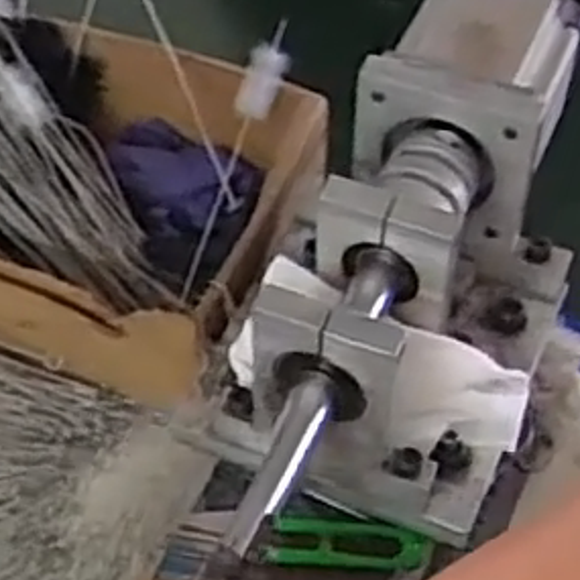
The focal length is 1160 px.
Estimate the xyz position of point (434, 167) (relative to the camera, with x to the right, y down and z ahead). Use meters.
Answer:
(0.066, -0.056, 0.539)

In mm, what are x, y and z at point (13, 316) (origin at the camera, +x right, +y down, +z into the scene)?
(-145, 14, 614)

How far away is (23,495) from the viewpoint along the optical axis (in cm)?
59.1

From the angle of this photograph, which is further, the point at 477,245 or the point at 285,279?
the point at 477,245

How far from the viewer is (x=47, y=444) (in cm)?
60.6

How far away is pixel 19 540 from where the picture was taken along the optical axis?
1.902 feet

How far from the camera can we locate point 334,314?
45.4 cm

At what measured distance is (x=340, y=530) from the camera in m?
0.533

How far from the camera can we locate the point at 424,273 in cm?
50.6

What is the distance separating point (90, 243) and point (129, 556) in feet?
0.572

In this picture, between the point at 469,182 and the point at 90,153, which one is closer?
the point at 469,182

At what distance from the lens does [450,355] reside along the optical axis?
51.7 centimetres

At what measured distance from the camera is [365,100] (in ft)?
1.794

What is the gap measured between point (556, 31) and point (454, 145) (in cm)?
9.1

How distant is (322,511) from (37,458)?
15.9cm

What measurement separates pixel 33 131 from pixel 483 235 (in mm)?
259

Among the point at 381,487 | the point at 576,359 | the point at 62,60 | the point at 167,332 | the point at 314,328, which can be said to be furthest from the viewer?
the point at 62,60

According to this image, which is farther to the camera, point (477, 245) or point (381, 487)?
point (477, 245)

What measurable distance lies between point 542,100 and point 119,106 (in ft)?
0.993

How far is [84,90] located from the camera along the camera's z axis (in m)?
0.739

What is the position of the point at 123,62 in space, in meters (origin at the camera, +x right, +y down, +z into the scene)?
(-0.100, -0.137, 0.715)

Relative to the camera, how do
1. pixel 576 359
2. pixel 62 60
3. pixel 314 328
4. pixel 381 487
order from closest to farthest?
pixel 314 328 → pixel 381 487 → pixel 576 359 → pixel 62 60

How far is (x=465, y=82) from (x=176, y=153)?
0.709 feet
